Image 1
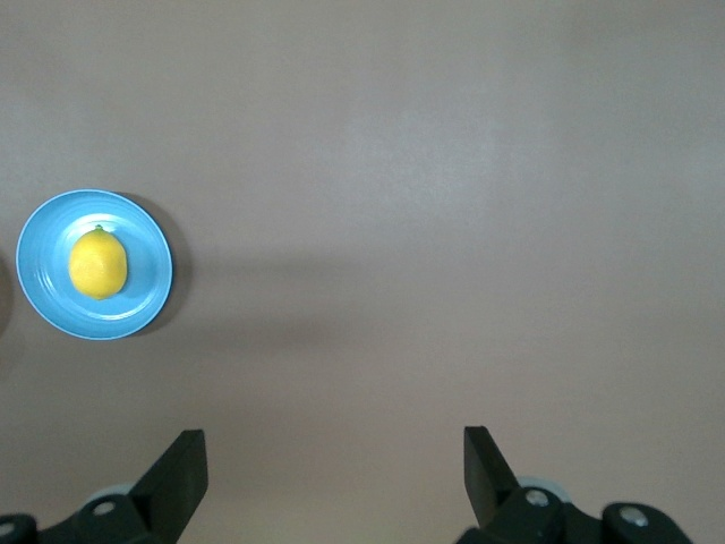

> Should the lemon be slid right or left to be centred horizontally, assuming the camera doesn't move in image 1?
right
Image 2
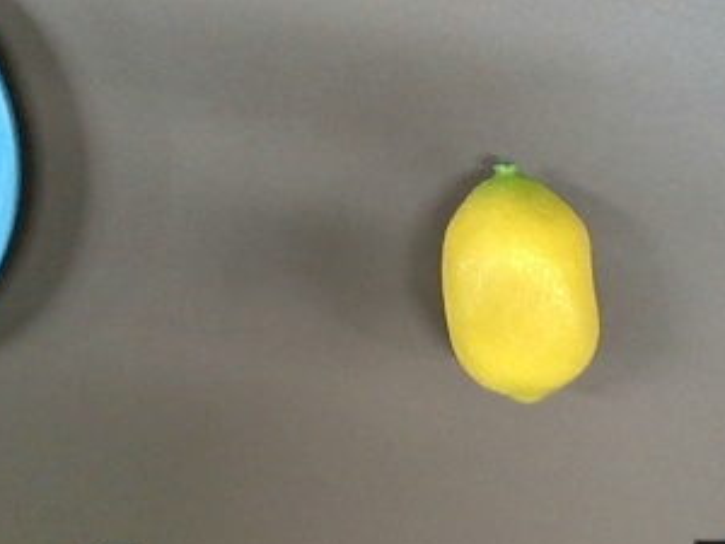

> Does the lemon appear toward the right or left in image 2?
right
